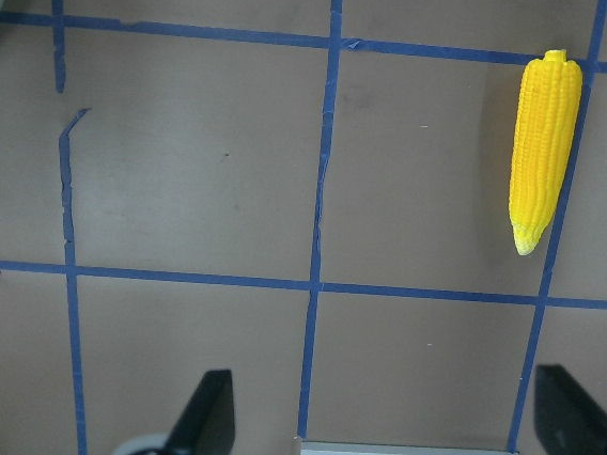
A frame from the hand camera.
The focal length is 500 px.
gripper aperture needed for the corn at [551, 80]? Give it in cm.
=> Approximately 4.6 cm
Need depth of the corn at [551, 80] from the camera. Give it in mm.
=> Approximately 411 mm
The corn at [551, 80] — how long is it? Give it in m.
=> Approximately 0.183 m
